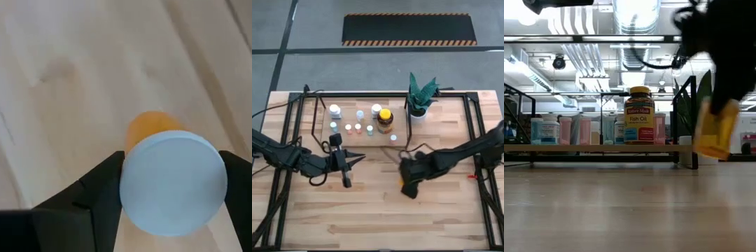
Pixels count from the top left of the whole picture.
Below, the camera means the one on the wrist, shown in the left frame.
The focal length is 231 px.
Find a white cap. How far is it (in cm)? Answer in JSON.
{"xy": [173, 183], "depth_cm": 8.6}
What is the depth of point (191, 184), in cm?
8.7
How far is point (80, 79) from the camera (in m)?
0.19
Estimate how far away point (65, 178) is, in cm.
19.3
